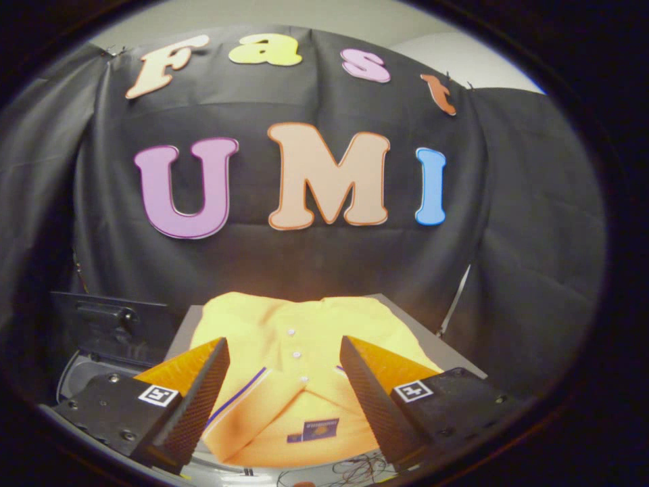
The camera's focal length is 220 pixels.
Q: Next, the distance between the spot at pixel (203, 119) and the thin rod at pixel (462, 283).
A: 1192 mm
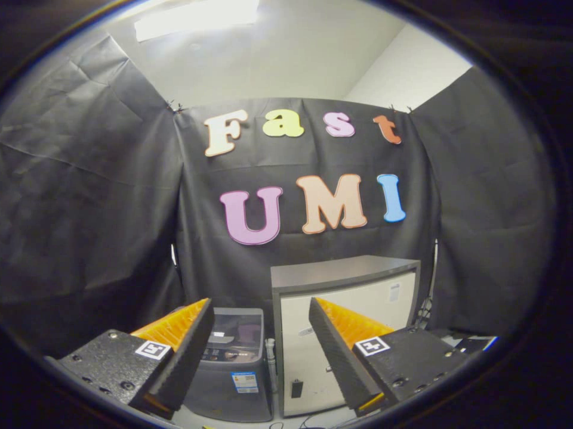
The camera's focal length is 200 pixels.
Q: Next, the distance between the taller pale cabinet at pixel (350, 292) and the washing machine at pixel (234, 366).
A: 367 mm
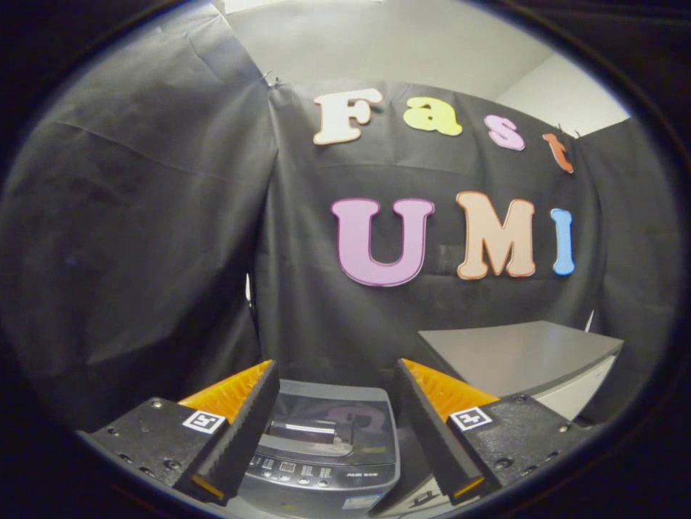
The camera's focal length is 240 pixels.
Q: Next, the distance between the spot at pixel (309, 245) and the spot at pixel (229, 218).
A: 281 mm
